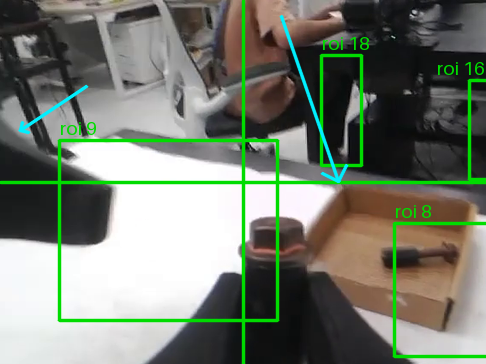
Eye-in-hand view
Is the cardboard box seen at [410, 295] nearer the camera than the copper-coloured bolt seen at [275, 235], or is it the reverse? The copper-coloured bolt
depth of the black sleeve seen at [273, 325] About 0.111 m
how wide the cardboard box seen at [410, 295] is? About 0.155 m
